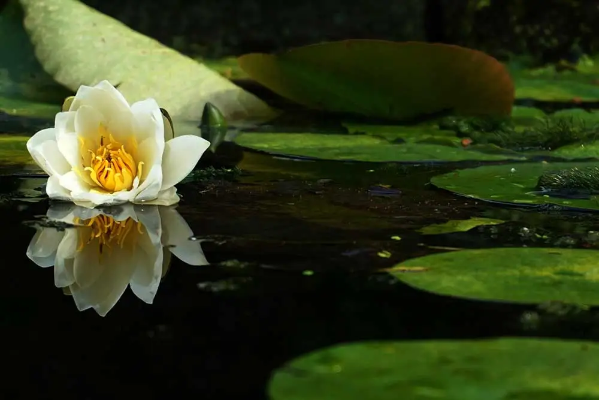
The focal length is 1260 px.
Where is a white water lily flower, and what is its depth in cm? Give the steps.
Position in the image: (113, 150)
Edge pixels: (27, 143), (199, 158)
Apparent size = √((199 - 27)² + (158 - 143)²) = 173 px
Real size ≈ 9.7 cm
Distance from the camera = focal length · real size / apparent size = 1260 · 9.7 / 173 = 70.6 cm
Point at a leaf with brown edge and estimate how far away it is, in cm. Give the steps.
Position in the image: (387, 78)
Edge pixels: (241, 66), (511, 85)
Apparent size = √((511 - 241)² + (85 - 66)²) = 271 px
Real size ≈ 22.9 cm
Distance from the camera = focal length · real size / apparent size = 1260 · 22.9 / 271 = 106.5 cm
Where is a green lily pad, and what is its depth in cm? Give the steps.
Position in the image: (376, 144)
Edge pixels: (235, 140), (522, 156)
Apparent size = √((522 - 235)² + (156 - 140)²) = 287 px
Real size ≈ 21.2 cm
Distance from the camera = focal length · real size / apparent size = 1260 · 21.2 / 287 = 93.1 cm
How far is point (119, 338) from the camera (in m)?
0.52
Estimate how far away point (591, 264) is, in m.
0.59
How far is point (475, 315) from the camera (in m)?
0.54
